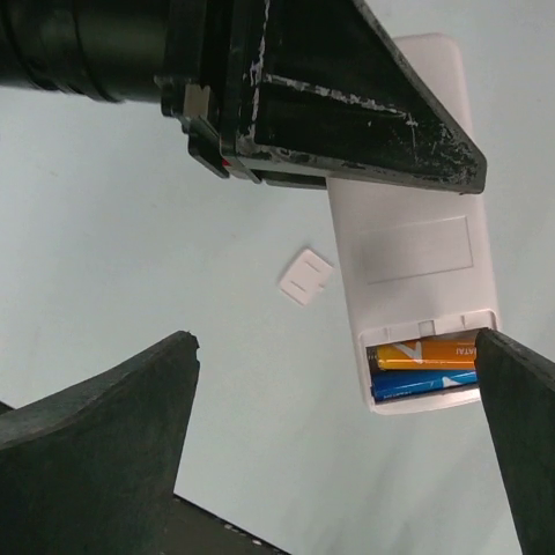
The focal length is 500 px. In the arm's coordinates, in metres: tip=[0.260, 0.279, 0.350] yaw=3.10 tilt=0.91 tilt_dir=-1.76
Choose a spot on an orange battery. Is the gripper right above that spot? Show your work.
Orange battery: pixel (426, 353)
Going straight down, the gripper lands at: (275, 300)
Offset right in the image ≈ 0.036 m
Offset up in the image ≈ -0.008 m
Image right, in the arm's axes = (cos(yaw), sin(yaw)) = (cos(3.10), sin(3.10)) = (-0.999, 0.042)
Image up, in the arm's axes = (-sin(yaw), cos(yaw)) = (-0.042, -0.999)
Move = offset right × image right + offset up × image up = 0.036 × (-0.999, 0.042) + (-0.008) × (-0.042, -0.999) = (-0.036, 0.010) m
Goal = tip + move = (0.260, 0.279) + (-0.036, 0.010) = (0.224, 0.289) m
Distance to move = √((-0.036)² + 0.010²) = 0.037 m
Lined up (within 0.02 m)? 0.037 ≥ 0.02, so no
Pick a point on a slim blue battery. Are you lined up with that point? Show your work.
Slim blue battery: pixel (396, 384)
Going straight down, the gripper lands at: (275, 300)
Offset right in the image ≈ 0.027 m
Offset up in the image ≈ -0.021 m
Image right, in the arm's axes = (cos(yaw), sin(yaw)) = (cos(3.10), sin(3.10)) = (-0.999, 0.042)
Image up, in the arm's axes = (-sin(yaw), cos(yaw)) = (-0.042, -0.999)
Move = offset right × image right + offset up × image up = 0.027 × (-0.999, 0.042) + (-0.021) × (-0.042, -0.999) = (-0.026, 0.022) m
Goal = tip + move = (0.260, 0.279) + (-0.026, 0.022) = (0.234, 0.301) m
Distance to move = √((-0.026)² + 0.022²) = 0.034 m
Lined up (within 0.02 m)? 0.034 ≥ 0.02, so no
